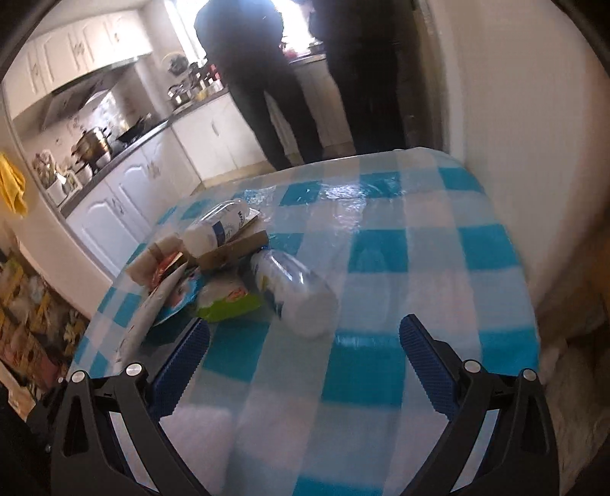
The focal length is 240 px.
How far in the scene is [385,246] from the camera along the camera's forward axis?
20.8 cm

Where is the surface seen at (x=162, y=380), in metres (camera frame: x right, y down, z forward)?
(-0.050, 0.044, 0.061)

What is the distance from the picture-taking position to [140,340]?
0.574 feet

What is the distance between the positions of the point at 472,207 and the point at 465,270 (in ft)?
0.290

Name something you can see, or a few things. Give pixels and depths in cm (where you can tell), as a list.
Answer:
- clear bottle (294,290)
- green packet (229,303): 18.8 cm

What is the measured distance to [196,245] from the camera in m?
0.232

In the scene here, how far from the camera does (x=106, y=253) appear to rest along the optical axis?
1060 millimetres

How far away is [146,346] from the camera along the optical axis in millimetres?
205

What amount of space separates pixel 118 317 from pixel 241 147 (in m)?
1.703

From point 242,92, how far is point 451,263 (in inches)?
52.59

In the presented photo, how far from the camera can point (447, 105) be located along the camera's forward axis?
22.7cm

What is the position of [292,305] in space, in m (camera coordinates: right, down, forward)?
(-0.009, 0.034, 0.150)

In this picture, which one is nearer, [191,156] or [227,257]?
[227,257]

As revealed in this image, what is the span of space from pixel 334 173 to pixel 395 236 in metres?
0.158

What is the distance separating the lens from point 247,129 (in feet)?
5.066

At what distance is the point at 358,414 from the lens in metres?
0.120

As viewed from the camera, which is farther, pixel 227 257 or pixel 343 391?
pixel 227 257
